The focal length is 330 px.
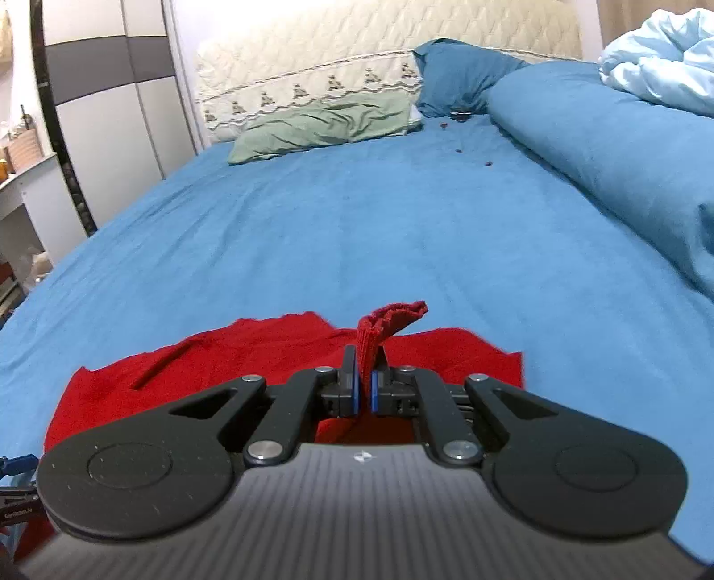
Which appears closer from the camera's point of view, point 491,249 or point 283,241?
point 491,249

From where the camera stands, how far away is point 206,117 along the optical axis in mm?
1367

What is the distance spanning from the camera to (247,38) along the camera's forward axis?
1.177 m

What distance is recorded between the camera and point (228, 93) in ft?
4.276

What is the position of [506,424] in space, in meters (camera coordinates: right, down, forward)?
(0.032, 0.032, 0.064)

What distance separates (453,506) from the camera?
0.143ft

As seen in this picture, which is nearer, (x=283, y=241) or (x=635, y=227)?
(x=635, y=227)

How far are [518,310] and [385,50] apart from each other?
132.6cm

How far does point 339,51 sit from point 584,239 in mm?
1312

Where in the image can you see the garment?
(388,318)

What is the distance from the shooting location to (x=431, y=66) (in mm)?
1095

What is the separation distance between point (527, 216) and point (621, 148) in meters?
0.172

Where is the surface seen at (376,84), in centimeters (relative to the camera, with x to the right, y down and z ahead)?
(6.0, -82.1, 122.8)

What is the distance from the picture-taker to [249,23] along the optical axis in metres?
1.148

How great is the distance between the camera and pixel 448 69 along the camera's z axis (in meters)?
1.050

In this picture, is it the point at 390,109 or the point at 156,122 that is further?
the point at 156,122

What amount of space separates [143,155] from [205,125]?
35.5cm

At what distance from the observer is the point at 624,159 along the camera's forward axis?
1.002 feet
